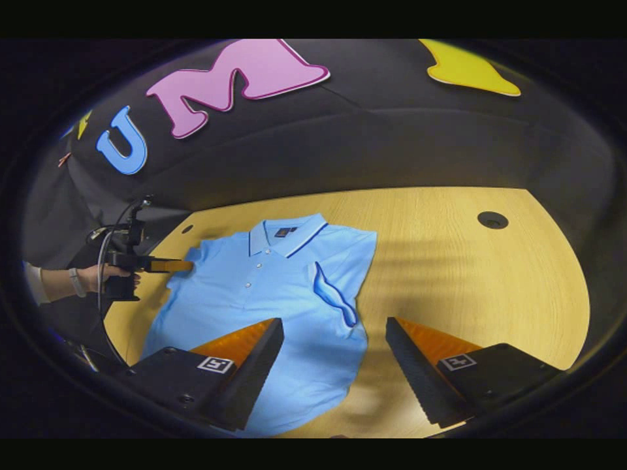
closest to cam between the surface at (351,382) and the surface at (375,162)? the surface at (351,382)
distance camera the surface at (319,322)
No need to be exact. 23 centimeters
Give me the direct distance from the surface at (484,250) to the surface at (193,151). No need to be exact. 67 centimeters
